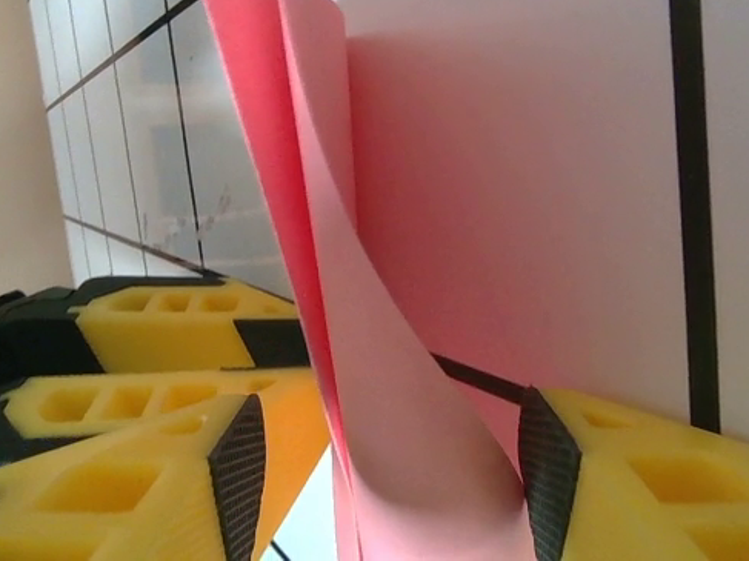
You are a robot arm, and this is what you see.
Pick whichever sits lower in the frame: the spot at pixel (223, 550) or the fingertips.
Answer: the spot at pixel (223, 550)
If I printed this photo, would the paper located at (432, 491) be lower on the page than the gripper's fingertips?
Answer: yes
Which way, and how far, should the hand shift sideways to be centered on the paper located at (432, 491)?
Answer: right by 0.6 cm
